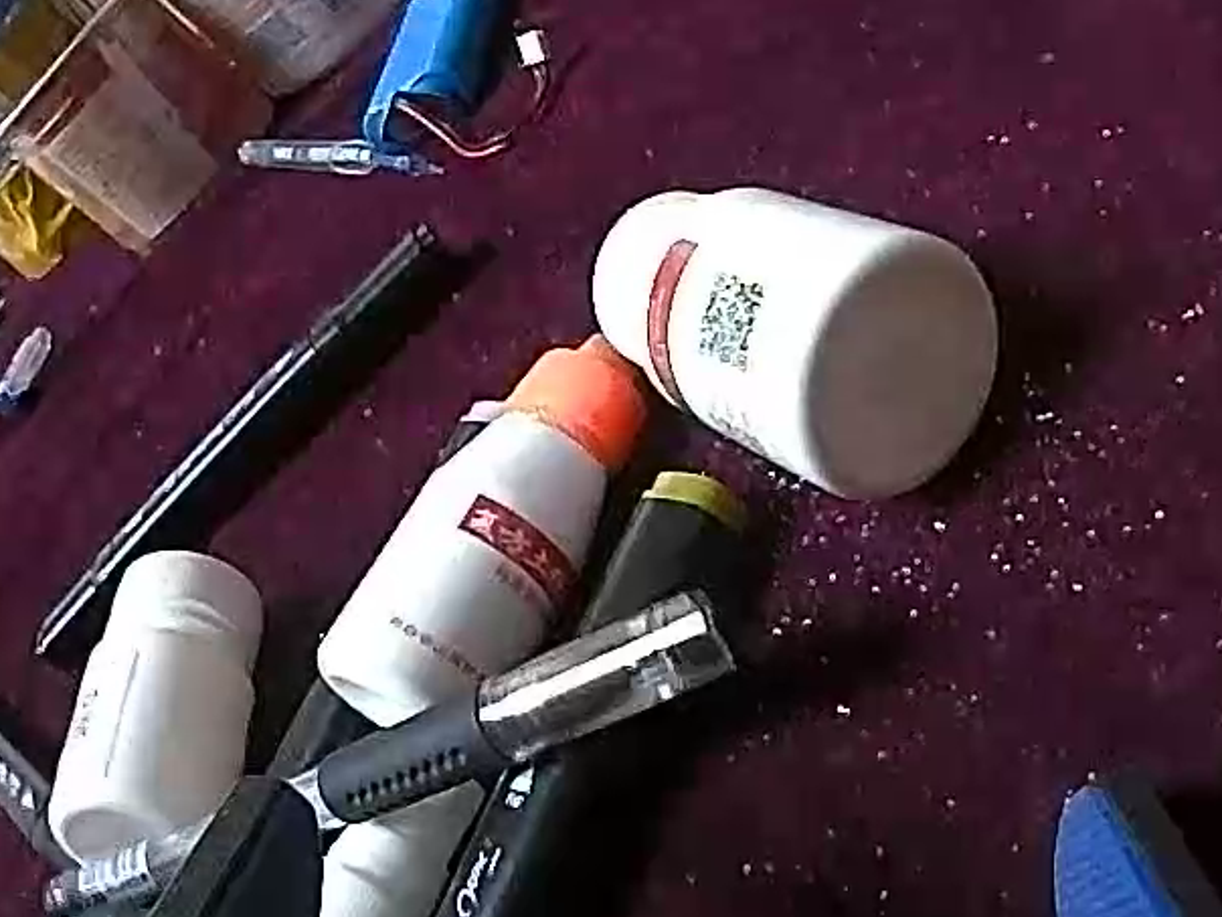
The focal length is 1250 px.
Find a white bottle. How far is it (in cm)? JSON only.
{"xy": [828, 339], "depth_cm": 13.7}
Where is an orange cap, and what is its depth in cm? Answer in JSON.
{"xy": [581, 393], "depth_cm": 18.4}
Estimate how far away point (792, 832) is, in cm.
14.0
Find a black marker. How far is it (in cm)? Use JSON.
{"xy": [525, 903], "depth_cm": 14.2}
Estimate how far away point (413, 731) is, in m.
0.150
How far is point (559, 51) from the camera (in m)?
0.305
